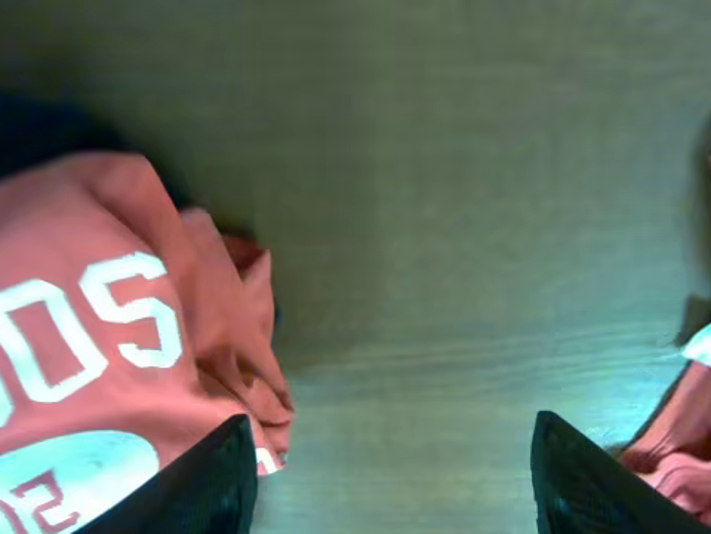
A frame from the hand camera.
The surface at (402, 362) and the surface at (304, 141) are 0.145 meters apart.
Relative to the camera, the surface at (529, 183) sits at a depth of 0.272 meters.
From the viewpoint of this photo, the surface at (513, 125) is 0.268 meters away.
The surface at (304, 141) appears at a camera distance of 0.283 meters.
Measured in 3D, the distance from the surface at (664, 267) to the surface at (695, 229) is 0.028 meters.
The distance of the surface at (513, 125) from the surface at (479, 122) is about 0.020 meters.
